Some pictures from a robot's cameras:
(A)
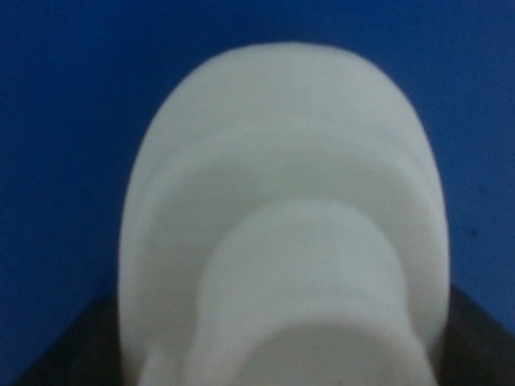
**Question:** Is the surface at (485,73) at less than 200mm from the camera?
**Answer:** Yes

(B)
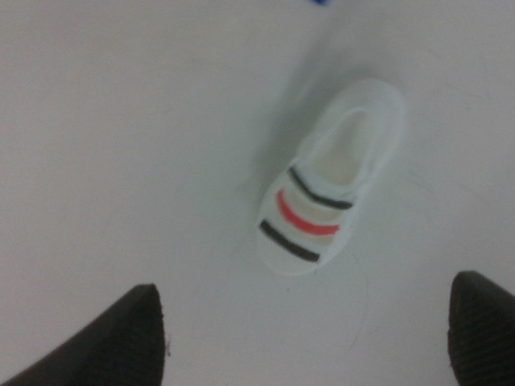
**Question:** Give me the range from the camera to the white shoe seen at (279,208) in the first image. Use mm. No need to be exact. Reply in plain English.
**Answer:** Roughly 101mm from the viewpoint.

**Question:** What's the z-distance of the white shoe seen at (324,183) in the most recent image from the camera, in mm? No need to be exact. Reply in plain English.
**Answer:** 258mm, roughly.

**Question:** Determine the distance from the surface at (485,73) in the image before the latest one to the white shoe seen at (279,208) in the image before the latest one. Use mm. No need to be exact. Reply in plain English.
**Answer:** Looks like 44mm.

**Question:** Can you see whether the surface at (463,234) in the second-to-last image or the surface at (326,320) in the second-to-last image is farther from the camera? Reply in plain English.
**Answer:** The surface at (463,234) in the second-to-last image, by depth.

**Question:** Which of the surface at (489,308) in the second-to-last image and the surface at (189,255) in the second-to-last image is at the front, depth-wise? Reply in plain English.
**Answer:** Should be the surface at (189,255) in the second-to-last image.

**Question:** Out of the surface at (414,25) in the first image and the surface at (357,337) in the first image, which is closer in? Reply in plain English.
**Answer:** The surface at (357,337) in the first image sits closer.

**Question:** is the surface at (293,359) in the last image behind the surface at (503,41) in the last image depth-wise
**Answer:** Yes

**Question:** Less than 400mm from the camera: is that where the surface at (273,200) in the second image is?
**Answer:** Yes

